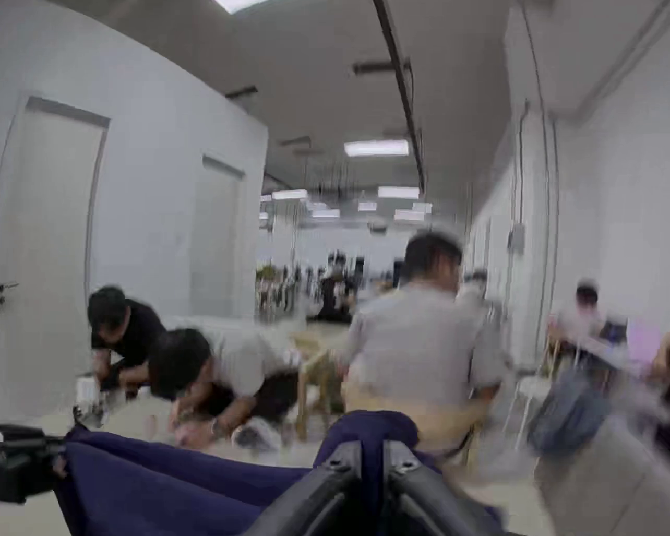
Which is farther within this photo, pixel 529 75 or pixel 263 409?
pixel 529 75

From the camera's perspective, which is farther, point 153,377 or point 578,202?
point 578,202

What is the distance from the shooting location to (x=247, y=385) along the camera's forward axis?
1.176 metres

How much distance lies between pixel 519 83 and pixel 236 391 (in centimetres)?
466.2

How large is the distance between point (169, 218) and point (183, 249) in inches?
15.67

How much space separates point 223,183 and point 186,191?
68.0 cm

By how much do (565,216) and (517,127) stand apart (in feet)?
4.356

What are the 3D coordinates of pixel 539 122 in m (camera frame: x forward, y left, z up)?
(2.981, -2.530, 2.023)

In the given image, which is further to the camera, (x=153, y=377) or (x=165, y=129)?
(x=165, y=129)

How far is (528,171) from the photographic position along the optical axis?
303.2 cm

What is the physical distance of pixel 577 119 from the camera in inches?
94.40

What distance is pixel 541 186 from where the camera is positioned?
297.4 cm

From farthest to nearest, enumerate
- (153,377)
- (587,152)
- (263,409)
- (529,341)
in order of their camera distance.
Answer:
(529,341) > (587,152) > (263,409) > (153,377)

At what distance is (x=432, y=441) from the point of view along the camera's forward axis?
0.847 metres

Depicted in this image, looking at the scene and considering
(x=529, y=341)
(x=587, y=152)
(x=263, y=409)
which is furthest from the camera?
(x=529, y=341)

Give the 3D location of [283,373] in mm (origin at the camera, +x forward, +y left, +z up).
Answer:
(1436, 272, -529)

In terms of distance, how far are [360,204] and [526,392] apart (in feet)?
17.373

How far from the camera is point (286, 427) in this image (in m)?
1.211

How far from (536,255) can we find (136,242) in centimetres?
420.7

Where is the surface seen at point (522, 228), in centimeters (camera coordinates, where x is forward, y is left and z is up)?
(308.9, -221.7, 54.8)

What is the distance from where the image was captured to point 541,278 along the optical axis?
291.4 centimetres

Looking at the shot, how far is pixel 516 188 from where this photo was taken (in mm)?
3168

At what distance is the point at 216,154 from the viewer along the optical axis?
3.401 m
